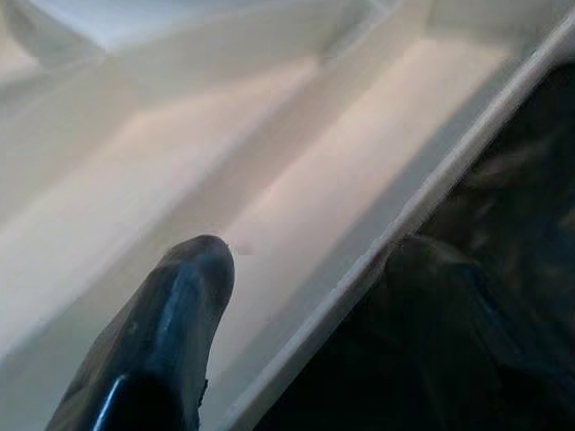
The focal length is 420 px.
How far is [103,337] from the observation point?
6.6 centimetres

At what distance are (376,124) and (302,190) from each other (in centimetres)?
3.8

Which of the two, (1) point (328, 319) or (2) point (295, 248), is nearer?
(1) point (328, 319)

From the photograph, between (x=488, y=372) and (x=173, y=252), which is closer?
(x=488, y=372)

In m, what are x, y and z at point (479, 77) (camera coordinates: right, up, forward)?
(0.071, 0.052, 0.157)

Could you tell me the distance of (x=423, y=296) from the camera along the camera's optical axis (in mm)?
83

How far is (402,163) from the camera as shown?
145mm

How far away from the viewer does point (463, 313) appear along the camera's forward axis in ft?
0.228

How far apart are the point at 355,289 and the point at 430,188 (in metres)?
0.038

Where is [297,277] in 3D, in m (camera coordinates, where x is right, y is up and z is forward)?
(0.003, -0.018, 0.124)

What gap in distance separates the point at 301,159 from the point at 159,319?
92 mm

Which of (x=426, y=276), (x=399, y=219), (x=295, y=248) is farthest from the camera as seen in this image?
(x=295, y=248)

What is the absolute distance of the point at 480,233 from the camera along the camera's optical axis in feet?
0.369

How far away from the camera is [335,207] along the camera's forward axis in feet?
0.444

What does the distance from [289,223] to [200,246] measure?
49 mm

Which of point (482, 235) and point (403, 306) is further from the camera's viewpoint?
point (482, 235)

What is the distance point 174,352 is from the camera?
6.2cm

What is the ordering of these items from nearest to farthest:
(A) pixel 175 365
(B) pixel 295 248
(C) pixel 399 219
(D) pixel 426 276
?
1. (A) pixel 175 365
2. (D) pixel 426 276
3. (C) pixel 399 219
4. (B) pixel 295 248

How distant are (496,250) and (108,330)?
0.092 metres

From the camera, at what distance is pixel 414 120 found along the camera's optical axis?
14.9 cm

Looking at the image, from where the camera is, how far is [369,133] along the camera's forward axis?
0.484 feet

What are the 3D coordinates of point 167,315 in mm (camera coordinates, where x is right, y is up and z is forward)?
(-19, -16, 65)

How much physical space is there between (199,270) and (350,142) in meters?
0.088
